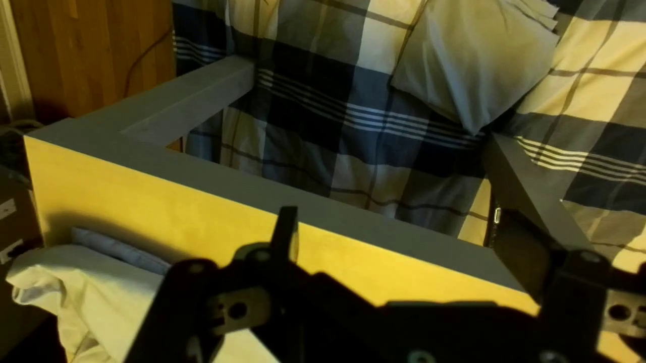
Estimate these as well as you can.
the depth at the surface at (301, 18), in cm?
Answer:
60.5cm
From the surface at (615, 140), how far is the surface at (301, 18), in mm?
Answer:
574mm
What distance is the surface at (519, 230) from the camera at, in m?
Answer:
0.141m
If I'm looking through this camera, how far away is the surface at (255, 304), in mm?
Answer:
115mm
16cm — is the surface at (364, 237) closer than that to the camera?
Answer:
no
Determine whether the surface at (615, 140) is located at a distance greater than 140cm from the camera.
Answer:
no
